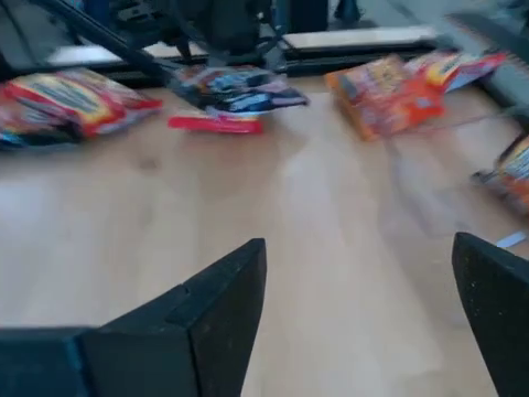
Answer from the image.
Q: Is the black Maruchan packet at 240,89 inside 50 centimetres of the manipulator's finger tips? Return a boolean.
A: true
